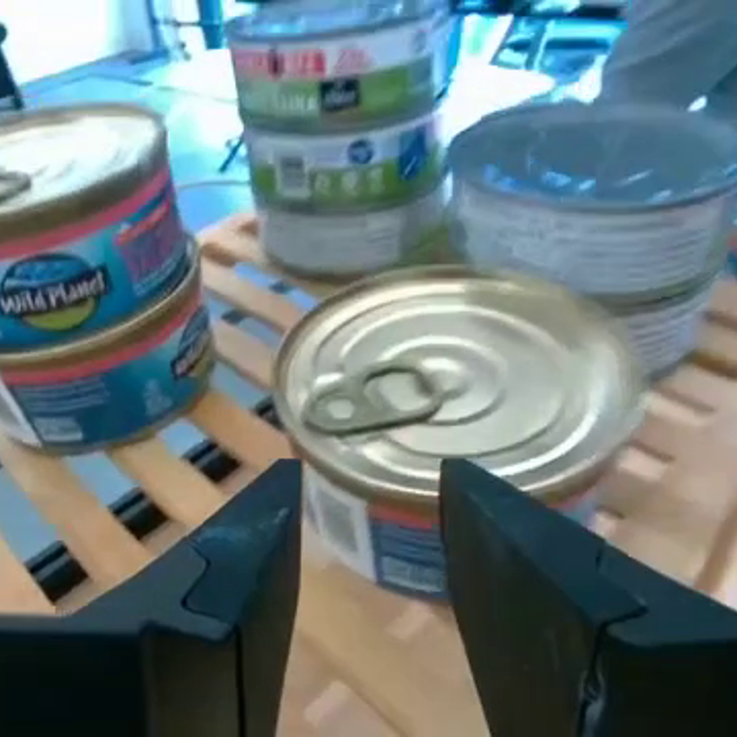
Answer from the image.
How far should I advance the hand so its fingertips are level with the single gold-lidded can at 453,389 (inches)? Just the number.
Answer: 1.8
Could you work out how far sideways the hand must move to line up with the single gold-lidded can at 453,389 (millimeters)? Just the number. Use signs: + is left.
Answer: -23
